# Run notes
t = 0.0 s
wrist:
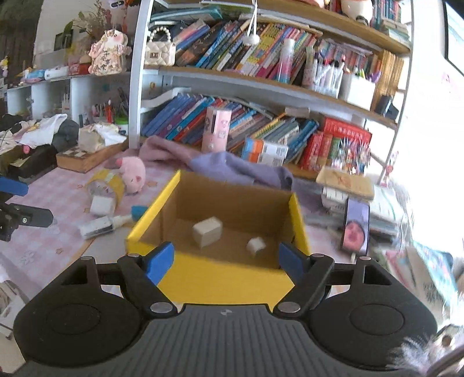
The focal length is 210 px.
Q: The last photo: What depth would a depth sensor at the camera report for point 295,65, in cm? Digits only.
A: 60.8
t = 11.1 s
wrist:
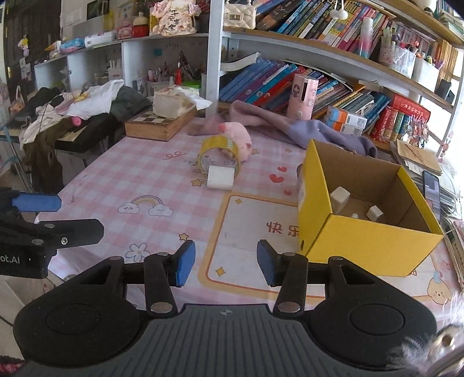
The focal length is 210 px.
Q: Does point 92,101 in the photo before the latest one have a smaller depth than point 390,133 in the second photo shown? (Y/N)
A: N.
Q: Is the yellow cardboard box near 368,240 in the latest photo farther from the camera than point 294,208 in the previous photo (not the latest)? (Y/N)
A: N.
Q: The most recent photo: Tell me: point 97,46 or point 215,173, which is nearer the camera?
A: point 215,173
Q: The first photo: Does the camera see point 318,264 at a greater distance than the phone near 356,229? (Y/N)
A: N.
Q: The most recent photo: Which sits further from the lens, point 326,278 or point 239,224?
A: point 239,224
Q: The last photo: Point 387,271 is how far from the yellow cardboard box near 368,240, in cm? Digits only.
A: 11.5
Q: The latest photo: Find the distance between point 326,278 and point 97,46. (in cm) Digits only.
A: 111.3
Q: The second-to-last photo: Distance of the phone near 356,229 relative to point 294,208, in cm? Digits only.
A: 22.1
